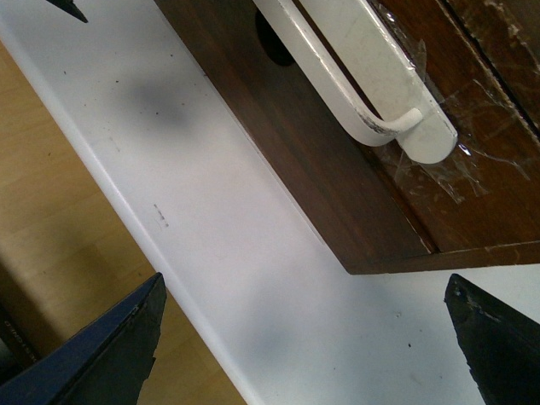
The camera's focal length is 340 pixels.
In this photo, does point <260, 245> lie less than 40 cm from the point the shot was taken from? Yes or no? Yes.
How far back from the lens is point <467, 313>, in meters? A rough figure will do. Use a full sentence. The z-distance from the camera to point <467, 313> is 0.09 m.
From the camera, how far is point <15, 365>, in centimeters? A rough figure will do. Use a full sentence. From the viewpoint of this photo, point <15, 365> is 67 cm away.
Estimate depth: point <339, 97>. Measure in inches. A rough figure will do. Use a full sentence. The depth of point <339, 97> is 6 in.
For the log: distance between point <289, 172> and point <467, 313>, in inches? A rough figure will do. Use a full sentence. The Euclidean distance from point <289, 172> to point <467, 313> measures 8 in.
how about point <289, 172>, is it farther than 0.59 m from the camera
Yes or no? No.
